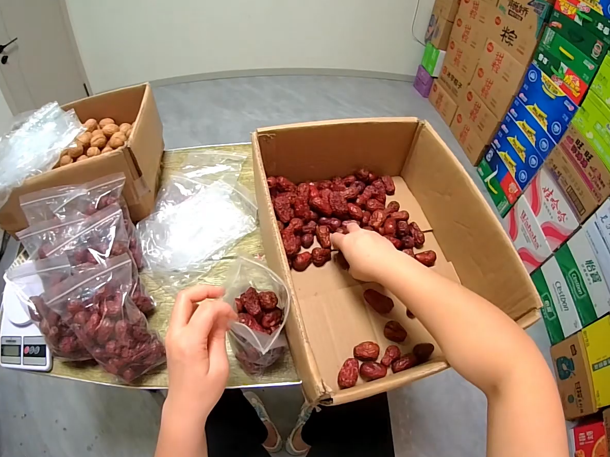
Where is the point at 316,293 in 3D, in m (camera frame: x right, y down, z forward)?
(0.018, 0.104, 0.503)

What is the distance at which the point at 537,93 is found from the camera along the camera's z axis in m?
1.25

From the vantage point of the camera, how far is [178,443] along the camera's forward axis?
9.80 inches

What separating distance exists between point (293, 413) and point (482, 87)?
212.0 centimetres

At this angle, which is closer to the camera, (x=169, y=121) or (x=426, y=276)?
(x=426, y=276)

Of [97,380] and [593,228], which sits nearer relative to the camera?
[97,380]

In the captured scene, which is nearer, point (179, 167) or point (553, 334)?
point (179, 167)

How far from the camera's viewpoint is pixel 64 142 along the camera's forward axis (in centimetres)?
48.1

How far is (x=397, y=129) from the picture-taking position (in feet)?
1.90

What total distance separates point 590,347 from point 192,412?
5.137 feet

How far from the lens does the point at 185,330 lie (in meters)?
0.26

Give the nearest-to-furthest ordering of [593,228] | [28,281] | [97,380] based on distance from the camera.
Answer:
[28,281], [97,380], [593,228]

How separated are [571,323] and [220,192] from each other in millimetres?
1546

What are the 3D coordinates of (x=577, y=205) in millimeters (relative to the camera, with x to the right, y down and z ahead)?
(1242, -136, 1044)

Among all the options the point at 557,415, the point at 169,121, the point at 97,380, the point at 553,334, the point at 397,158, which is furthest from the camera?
the point at 169,121

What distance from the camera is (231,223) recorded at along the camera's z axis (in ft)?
1.90

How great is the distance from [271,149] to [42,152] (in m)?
0.46

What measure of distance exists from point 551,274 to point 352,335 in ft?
4.48

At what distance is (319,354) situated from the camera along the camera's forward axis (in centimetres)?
44.9

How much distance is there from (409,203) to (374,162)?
4.45 inches

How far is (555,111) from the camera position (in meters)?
1.16

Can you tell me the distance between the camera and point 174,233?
557mm

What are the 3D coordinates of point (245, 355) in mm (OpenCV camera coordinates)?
(-84, 179, 416)
